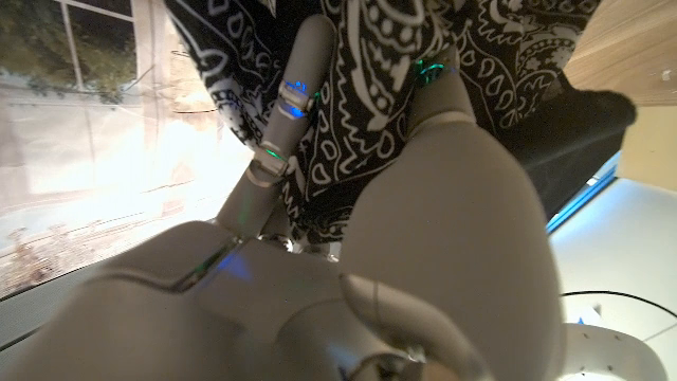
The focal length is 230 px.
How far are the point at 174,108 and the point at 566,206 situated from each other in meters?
2.275

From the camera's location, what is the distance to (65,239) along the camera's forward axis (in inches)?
20.35

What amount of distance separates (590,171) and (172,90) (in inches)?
87.39

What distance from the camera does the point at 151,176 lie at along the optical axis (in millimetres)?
550

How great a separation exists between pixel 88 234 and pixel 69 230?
0.047 metres

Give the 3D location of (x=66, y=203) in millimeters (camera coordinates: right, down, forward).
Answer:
(-529, 9, 450)

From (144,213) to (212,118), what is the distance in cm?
30.0

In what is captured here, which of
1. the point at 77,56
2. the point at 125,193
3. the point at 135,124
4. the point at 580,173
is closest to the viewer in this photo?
the point at 77,56

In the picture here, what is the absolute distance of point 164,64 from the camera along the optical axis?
44.5 cm

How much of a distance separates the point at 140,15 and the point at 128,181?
304 mm

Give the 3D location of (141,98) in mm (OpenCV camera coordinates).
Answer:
(-375, -171, 437)

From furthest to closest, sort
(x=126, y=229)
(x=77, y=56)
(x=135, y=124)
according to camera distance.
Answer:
(x=126, y=229) > (x=135, y=124) > (x=77, y=56)

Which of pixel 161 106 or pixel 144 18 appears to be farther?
pixel 161 106

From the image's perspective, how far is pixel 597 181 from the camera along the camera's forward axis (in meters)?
1.547

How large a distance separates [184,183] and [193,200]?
10.1 cm

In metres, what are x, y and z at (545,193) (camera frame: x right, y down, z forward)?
(1.379, -0.036, 1.604)

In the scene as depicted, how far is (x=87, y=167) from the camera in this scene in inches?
16.74

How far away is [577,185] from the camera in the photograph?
5.153ft

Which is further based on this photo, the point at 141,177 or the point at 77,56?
the point at 141,177

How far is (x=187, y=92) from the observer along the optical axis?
1.667 ft

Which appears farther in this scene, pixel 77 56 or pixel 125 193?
pixel 125 193

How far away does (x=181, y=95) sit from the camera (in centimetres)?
49.7

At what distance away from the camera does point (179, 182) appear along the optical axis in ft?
2.075
